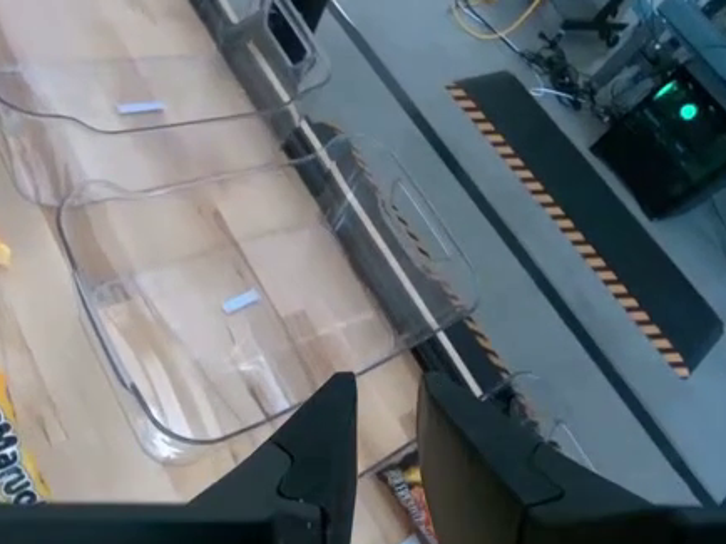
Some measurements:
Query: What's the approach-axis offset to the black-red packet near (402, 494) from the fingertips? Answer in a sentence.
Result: Only counting the approach direction, the black-red packet near (402, 494) is forward of the fingertip plane by 0.236 metres.
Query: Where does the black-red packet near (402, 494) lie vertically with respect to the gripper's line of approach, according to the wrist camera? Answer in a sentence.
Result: In the end effector frame, the vertical misalignment between the approach axis and the black-red packet near (402, 494) is 0.224 metres down.
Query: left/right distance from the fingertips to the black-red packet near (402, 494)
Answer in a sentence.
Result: With respect to the gripper tips, the lateral displacement of the black-red packet near (402, 494) is 0.031 metres to the right.
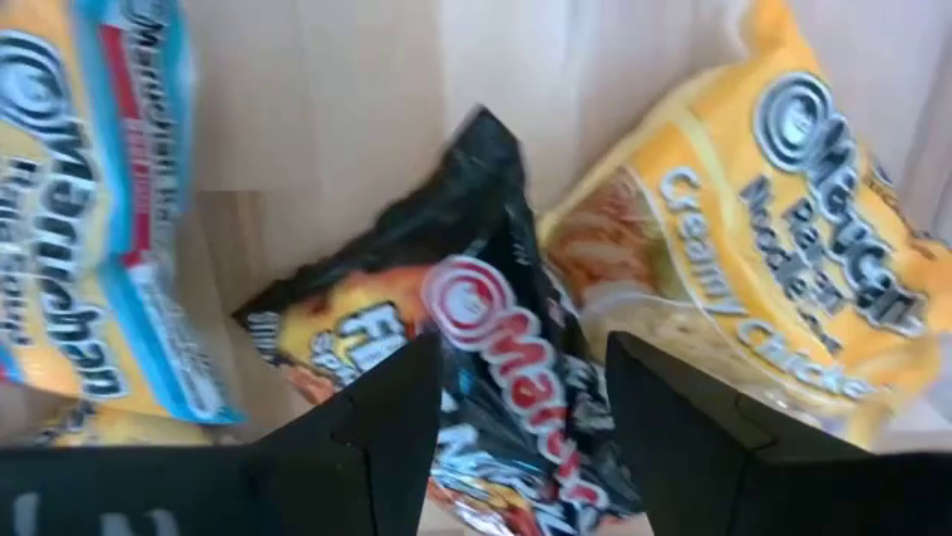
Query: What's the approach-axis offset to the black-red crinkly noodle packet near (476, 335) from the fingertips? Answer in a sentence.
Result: Only counting the approach direction, the black-red crinkly noodle packet near (476, 335) is forward of the fingertip plane by 0.010 metres.
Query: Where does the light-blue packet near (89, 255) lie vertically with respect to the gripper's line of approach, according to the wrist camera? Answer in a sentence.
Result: In the end effector frame, the vertical misalignment between the approach axis and the light-blue packet near (89, 255) is 0.018 metres up.
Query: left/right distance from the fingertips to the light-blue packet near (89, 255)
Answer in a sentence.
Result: With respect to the gripper tips, the lateral displacement of the light-blue packet near (89, 255) is 0.109 metres to the left.
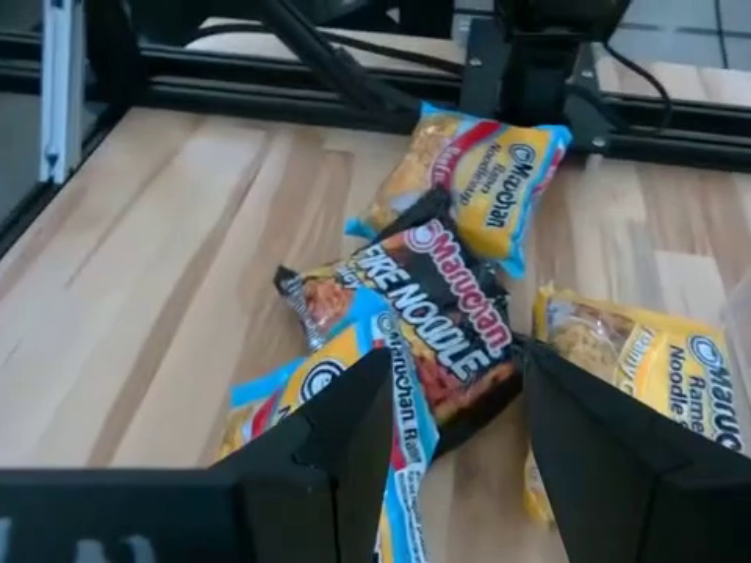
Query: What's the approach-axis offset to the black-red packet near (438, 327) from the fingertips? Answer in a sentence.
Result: Only counting the approach direction, the black-red packet near (438, 327) is forward of the fingertip plane by 0.144 metres.
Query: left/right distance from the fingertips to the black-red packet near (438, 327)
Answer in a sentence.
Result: With respect to the gripper tips, the lateral displacement of the black-red packet near (438, 327) is 0.002 metres to the left.
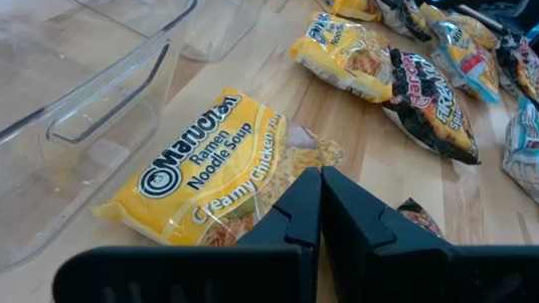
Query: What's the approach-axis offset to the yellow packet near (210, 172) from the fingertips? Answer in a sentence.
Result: Only counting the approach direction, the yellow packet near (210, 172) is forward of the fingertip plane by 0.081 metres.
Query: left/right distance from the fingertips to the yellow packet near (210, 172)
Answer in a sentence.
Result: With respect to the gripper tips, the lateral displacement of the yellow packet near (210, 172) is 0.058 metres to the left.
